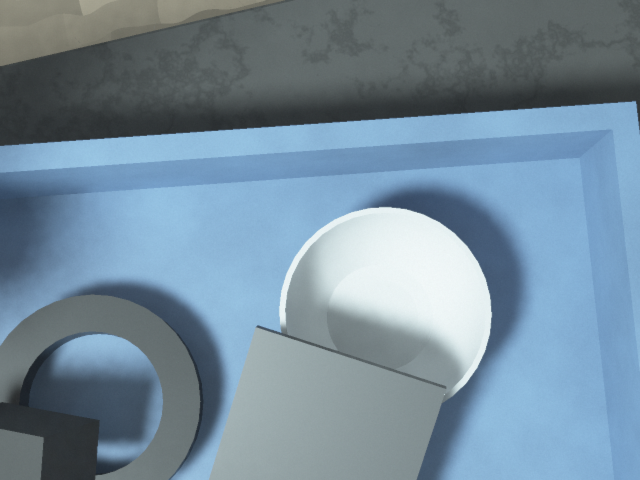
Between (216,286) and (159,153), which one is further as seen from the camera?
(216,286)

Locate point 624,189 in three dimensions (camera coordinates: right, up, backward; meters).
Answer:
(0.155, 0.026, -0.621)

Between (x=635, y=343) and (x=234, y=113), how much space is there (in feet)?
0.841

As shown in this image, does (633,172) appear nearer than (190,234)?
Yes

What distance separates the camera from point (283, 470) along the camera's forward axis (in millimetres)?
629

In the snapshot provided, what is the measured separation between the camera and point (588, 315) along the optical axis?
684mm

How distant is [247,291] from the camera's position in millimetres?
681

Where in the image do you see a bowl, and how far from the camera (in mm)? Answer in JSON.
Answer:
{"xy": [391, 295], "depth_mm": 678}

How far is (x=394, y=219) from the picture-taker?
25.73 inches

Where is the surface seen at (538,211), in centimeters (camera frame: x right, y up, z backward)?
(12.4, 1.6, -69.1)

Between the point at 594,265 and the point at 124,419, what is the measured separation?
274 mm

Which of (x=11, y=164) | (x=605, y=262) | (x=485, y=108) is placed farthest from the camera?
(x=485, y=108)

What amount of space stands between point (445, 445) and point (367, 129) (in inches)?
7.19

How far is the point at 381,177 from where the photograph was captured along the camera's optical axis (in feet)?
2.269

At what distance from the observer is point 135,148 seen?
0.617m

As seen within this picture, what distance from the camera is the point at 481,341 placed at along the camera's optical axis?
0.637 metres

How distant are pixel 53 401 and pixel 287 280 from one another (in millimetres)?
149

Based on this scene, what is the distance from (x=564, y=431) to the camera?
67.5 cm
